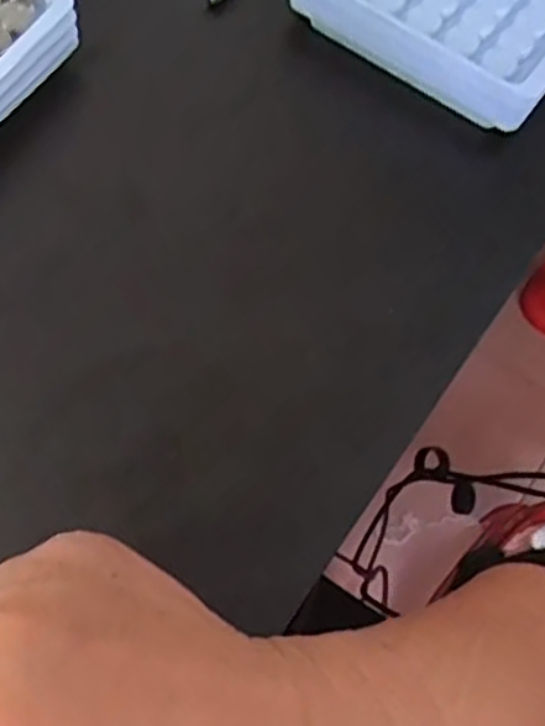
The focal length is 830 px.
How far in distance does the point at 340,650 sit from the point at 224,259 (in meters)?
0.137

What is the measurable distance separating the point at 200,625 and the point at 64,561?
1.35 inches

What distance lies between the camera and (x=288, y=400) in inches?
10.27

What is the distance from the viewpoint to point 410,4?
0.314 metres

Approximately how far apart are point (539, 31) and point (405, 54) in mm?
46

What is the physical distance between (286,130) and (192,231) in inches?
2.20

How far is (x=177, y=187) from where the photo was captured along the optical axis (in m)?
0.291

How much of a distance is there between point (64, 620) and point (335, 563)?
2.790 ft

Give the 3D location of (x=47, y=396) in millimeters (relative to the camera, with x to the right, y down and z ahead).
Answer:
(-70, 11, 254)

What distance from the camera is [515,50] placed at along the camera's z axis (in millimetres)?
309

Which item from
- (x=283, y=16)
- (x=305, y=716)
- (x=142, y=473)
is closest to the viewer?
(x=305, y=716)

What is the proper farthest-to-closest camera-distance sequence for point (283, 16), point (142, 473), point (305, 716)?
point (283, 16), point (142, 473), point (305, 716)

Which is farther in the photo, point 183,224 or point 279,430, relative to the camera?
point 183,224

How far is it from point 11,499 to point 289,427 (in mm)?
87

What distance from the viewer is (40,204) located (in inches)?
11.36

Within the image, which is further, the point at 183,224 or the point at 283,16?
the point at 283,16

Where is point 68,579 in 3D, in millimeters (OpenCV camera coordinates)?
(-41, 44, 162)

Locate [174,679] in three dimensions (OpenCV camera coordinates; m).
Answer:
(-0.019, 0.062, 0.156)

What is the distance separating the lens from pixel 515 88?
29.9 centimetres

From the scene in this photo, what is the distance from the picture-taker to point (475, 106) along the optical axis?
1.012ft

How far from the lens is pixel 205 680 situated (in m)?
0.160

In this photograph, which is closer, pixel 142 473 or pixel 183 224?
pixel 142 473

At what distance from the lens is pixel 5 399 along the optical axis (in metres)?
0.251
